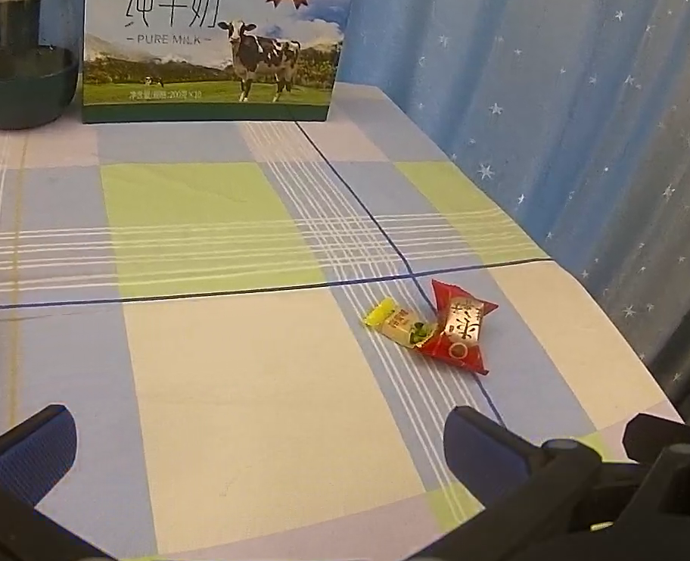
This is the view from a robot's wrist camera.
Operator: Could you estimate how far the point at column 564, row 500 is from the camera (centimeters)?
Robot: 7.9 centimetres
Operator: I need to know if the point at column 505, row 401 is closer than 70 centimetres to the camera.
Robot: yes
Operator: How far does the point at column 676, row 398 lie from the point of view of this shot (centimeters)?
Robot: 129.8 centimetres
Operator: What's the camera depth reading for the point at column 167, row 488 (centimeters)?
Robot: 26.0 centimetres
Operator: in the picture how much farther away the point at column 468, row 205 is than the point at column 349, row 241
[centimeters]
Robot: 9.5 centimetres
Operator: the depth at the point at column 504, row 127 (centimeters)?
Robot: 87.6 centimetres
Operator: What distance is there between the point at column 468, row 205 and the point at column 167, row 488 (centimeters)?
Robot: 40.3 centimetres
